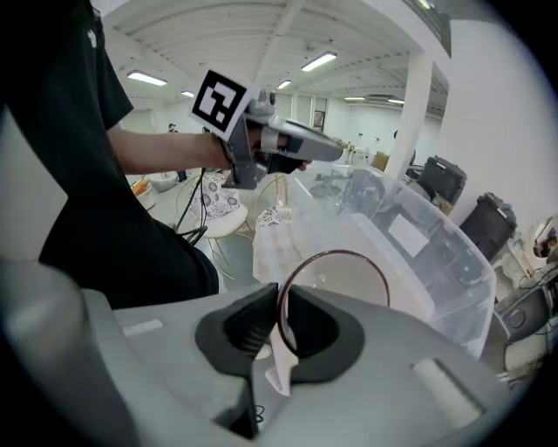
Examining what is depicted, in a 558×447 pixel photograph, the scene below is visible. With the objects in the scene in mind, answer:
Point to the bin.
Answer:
(436, 236)

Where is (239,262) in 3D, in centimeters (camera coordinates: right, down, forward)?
(-41.8, 40.4, 121.1)

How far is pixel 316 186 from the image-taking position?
510 millimetres

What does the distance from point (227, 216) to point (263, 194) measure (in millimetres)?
1623

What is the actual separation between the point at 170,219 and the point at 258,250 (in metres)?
2.578

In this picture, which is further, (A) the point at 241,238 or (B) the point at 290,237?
(A) the point at 241,238

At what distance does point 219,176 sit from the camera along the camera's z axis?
100.2 centimetres

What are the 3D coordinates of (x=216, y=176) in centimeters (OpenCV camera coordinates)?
(-54.2, -36.2, 99.2)

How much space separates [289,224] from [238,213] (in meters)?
0.527

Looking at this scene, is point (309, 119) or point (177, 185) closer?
point (177, 185)

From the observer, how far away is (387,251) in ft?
1.661

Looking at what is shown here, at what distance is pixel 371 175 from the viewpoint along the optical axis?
0.508 metres

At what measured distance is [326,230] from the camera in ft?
2.000

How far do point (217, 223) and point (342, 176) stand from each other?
33.91 inches

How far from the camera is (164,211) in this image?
2.269 meters

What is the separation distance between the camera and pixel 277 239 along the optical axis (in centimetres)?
57.3

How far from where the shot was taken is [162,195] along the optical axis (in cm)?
277.6

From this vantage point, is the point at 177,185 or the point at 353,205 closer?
the point at 353,205
